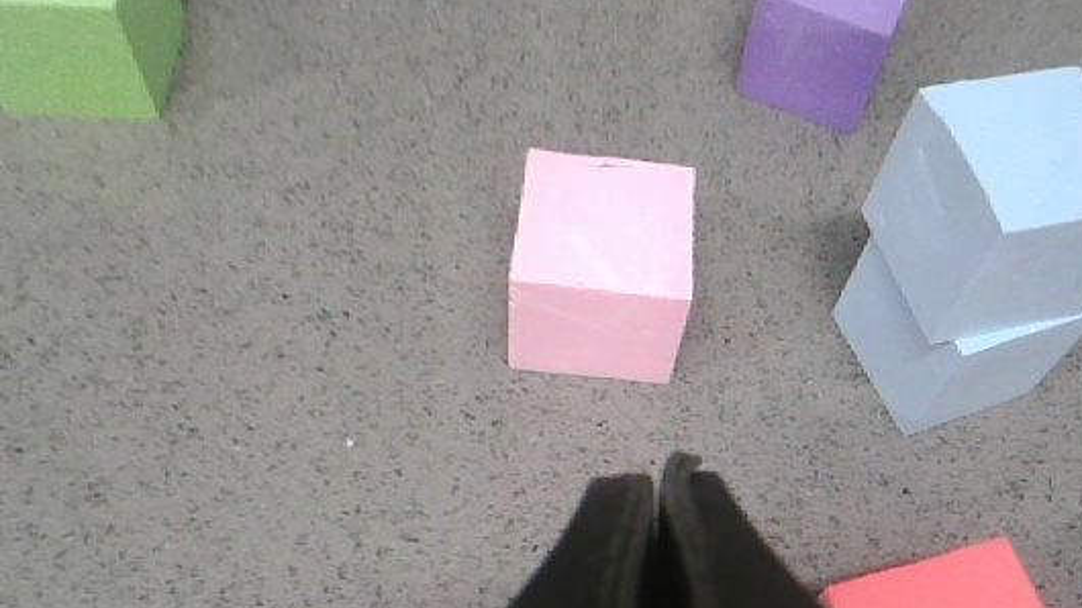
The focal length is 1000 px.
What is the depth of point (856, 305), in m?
0.390
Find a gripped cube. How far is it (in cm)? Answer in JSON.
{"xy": [601, 280], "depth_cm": 33.4}
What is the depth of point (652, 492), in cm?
11.5
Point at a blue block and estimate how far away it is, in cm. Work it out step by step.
Position in the image: (927, 382)
Endpoints: (837, 322), (1038, 379)
Span in the image = √((1038 − 837)² + (379 − 322)²) = 209 px
True span ≈ 7.8 cm
Distance = focal length × true span / span in the image = 1000 × 7.8 / 209 = 37.3 cm
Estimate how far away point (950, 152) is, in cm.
30.4
